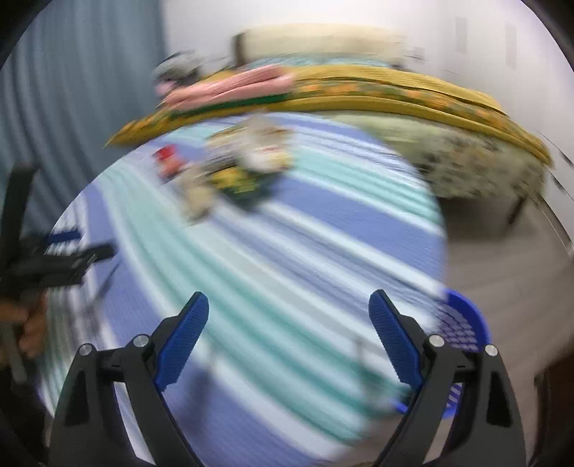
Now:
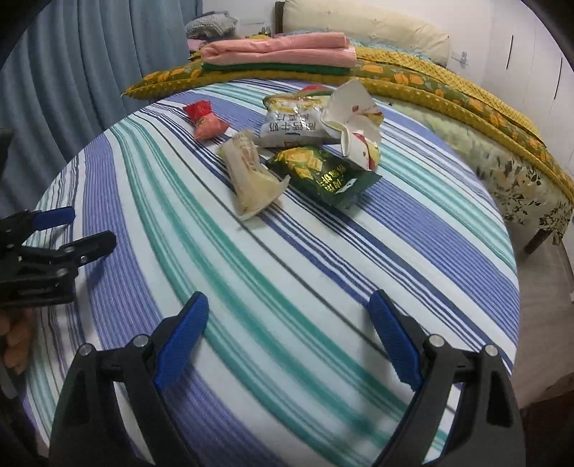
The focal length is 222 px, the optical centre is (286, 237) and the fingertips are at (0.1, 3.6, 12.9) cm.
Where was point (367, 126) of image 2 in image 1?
[274, 141]
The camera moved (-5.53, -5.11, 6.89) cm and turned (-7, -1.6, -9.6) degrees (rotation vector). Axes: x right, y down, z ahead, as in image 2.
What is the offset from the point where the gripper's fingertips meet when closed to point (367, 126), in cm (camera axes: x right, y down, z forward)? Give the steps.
Match in image 1: (274, 141)
Lens distortion: too large to triangulate
Depth by eye ~ 17.7 cm
Right of the camera ~ 7.5 cm
Down from the camera ~ -10.4 cm
Offset = (right, down, depth) - fingertips = (7.5, -10.4, 17.7) - (0.1, 3.6, 12.9) = (7.4, -14.0, 4.8) cm
Between the fingers? no
